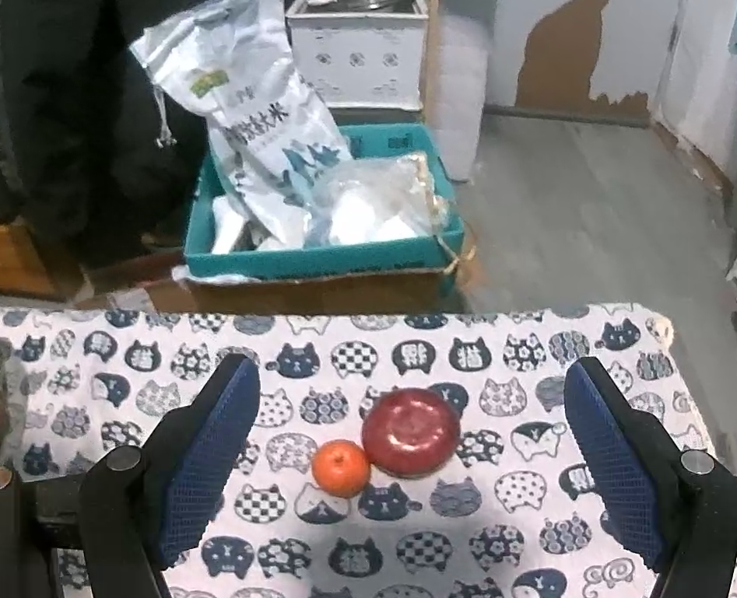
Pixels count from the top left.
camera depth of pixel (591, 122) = 62.7 inches
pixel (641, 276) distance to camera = 40.9 inches
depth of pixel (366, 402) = 16.4 inches
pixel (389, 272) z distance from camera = 23.7 inches
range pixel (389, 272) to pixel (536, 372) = 9.6 inches
